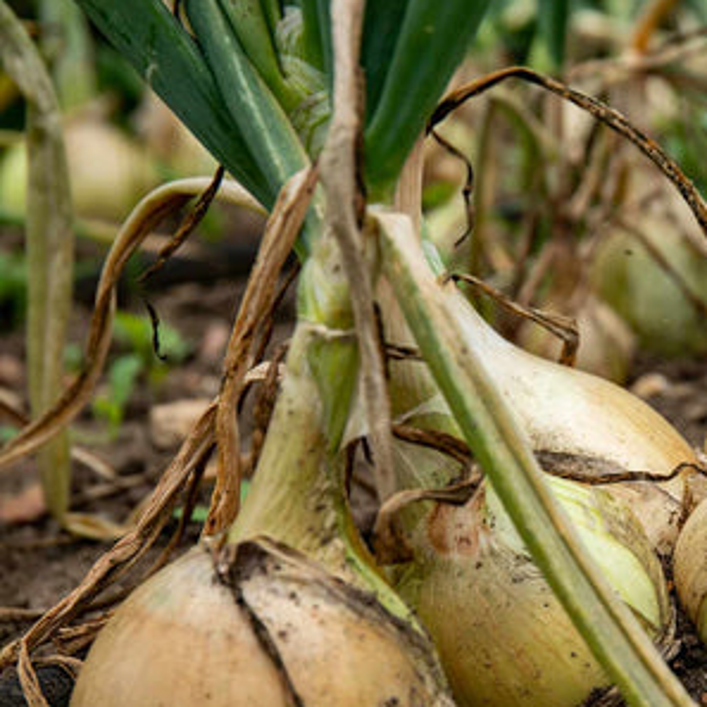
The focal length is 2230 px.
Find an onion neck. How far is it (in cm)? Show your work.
Position in the image: (315, 446)
Endpoints: (315, 260), (329, 570)
Apparent size = sqrt((329 - 315)^2 + (570 - 260)^2) = 310 px
True size ≈ 6.6 cm
Depth = focal length * true size / apparent size = 2230 * 6.6 / 310 = 47.5 cm
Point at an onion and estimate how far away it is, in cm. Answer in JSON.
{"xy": [274, 639], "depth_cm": 45.8}
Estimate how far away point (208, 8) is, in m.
0.49
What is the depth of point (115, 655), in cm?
46.7
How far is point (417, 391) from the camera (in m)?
0.52
